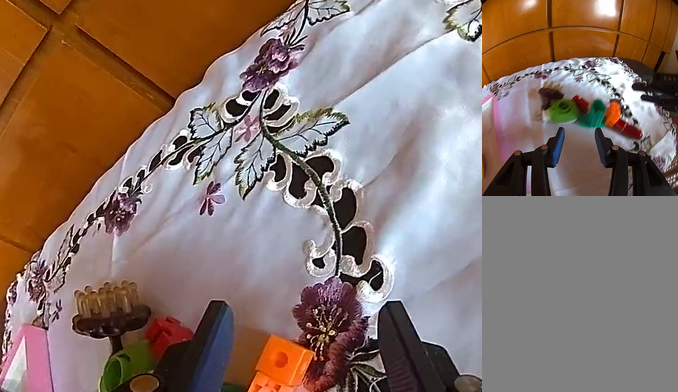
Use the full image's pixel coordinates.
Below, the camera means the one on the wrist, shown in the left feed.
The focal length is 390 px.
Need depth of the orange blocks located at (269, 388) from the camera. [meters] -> Approximately 0.168 meters
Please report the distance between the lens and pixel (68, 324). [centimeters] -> Approximately 38.1 centimeters
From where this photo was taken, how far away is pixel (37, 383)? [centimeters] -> Approximately 34.3 centimeters
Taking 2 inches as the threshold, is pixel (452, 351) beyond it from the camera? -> Yes
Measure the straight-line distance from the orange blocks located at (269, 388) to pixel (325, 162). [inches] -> Approximately 5.5 inches
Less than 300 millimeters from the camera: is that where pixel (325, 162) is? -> Yes
